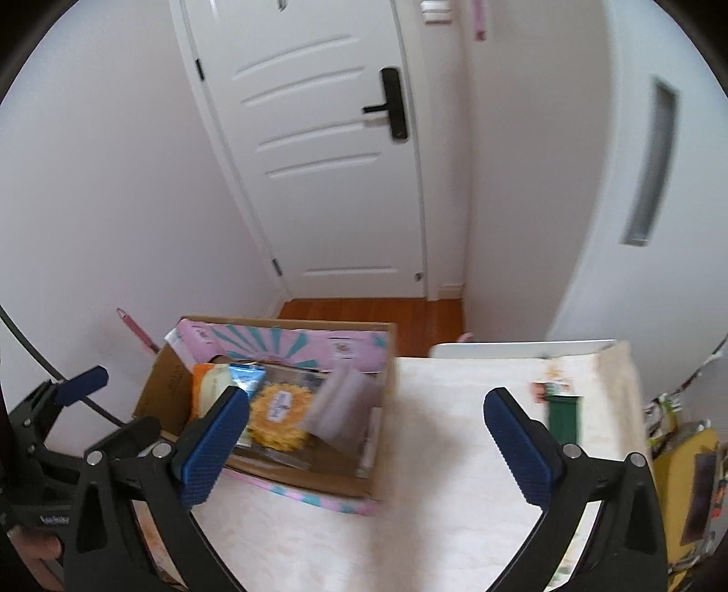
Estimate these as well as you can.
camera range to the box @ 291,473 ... 209 mm
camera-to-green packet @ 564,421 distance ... 252 mm
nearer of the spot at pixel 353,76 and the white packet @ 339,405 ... the white packet @ 339,405
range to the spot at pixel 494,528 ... 200 mm
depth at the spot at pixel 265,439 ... 282 mm
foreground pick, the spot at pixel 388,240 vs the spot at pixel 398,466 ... the spot at pixel 398,466
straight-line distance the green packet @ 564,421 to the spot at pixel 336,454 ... 274 mm
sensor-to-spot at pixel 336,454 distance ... 287 mm
